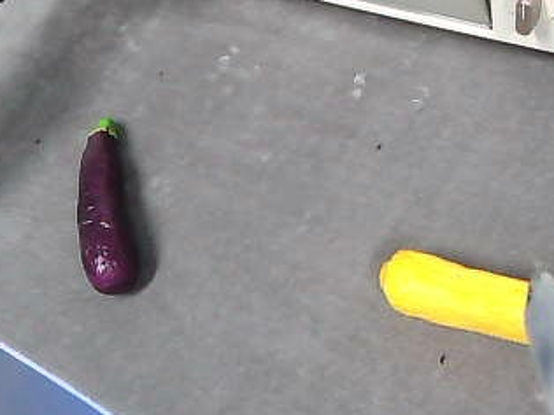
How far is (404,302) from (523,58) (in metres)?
0.221

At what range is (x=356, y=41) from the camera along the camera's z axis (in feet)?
2.086

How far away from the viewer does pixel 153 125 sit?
2.127 feet

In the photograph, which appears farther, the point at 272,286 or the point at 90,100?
the point at 90,100

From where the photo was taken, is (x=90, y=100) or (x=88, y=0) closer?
(x=90, y=100)

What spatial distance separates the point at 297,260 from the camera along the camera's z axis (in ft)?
1.805

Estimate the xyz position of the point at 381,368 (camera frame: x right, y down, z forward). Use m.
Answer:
(0.064, 0.098, 0.497)

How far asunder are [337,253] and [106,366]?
0.175 m

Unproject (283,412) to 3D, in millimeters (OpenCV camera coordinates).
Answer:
(4, 125, 500)

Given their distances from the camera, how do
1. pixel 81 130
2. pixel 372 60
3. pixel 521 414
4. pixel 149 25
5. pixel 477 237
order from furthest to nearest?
pixel 149 25
pixel 81 130
pixel 372 60
pixel 477 237
pixel 521 414

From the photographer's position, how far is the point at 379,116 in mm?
592

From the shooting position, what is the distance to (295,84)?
0.630 metres

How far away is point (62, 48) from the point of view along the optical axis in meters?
0.728

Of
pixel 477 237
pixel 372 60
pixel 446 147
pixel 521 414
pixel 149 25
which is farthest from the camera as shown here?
pixel 149 25

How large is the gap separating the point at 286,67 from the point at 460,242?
0.698 feet

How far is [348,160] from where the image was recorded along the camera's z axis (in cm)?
58.1

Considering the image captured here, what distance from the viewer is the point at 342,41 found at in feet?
2.100

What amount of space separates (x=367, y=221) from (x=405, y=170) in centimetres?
4.7

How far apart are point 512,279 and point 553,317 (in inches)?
14.10

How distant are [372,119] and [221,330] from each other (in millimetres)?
191

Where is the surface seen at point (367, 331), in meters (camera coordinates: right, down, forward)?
(0.057, 0.078, 0.511)

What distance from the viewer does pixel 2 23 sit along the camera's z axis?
76.8cm

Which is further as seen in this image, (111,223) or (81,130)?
(81,130)
